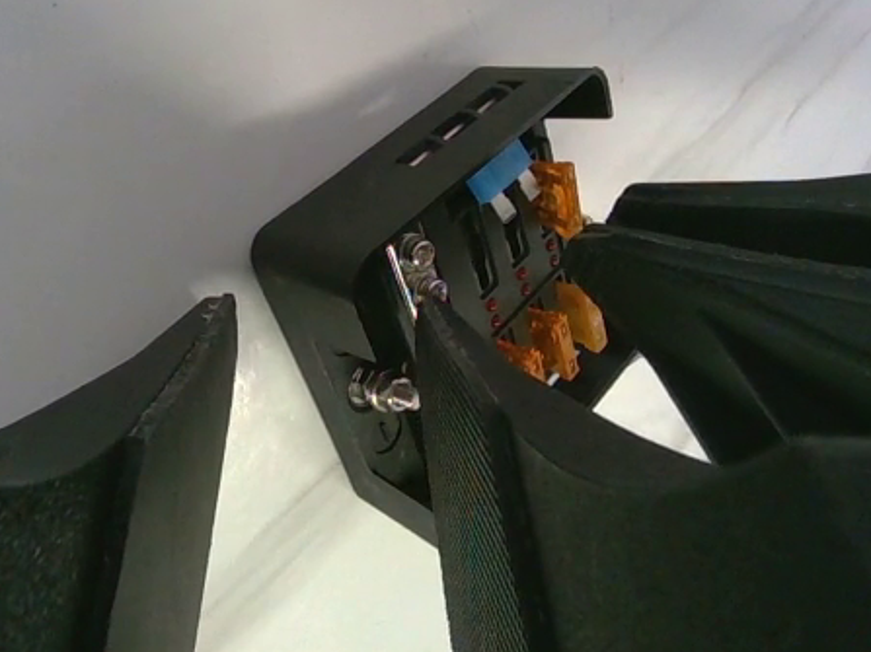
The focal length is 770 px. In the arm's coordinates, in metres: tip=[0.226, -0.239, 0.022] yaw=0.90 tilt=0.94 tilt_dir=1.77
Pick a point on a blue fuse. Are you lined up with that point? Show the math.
Blue fuse: at (505, 170)
Going straight down, the gripper lands at: (293, 304)
Gap right in the image ≈ 0.048 m
Gap up in the image ≈ 0.023 m
Image right, in the arm's axes = (cos(yaw), sin(yaw)) = (cos(0.90), sin(0.90)) = (0.622, 0.783)
Image up, in the arm's axes = (-sin(yaw), cos(yaw)) = (-0.783, 0.622)
Move = gap right * image right + gap up * image up = 0.048 * (0.622, 0.783) + 0.023 * (-0.783, 0.622) = (0.012, 0.052) m
New position = tip + move = (0.226, -0.239) + (0.012, 0.052) = (0.238, -0.187) m
Length of the move = sqrt(0.012^2 + 0.052^2) = 0.053 m
Lined up (within 0.02 m)? 0.053 >= 0.02, so no
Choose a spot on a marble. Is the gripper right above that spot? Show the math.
Marble: at (55, 10)
Going straight down, the gripper lands at: (293, 304)
Gap right in the image ≈ -0.036 m
Gap up in the image ≈ 0.055 m
Image right, in the arm's axes = (cos(yaw), sin(yaw)) = (cos(0.90), sin(0.90)) = (0.622, 0.783)
Image up, in the arm's axes = (-sin(yaw), cos(yaw)) = (-0.783, 0.622)
Move = gap right * image right + gap up * image up = -0.036 * (0.622, 0.783) + 0.055 * (-0.783, 0.622) = (-0.065, 0.006) m
New position = tip + move = (0.226, -0.239) + (-0.065, 0.006) = (0.161, -0.233) m
Length of the move = sqrt((-0.065)^2 + 0.006^2) = 0.065 m
Lined up (within 0.02 m)? 0.065 >= 0.02, so no
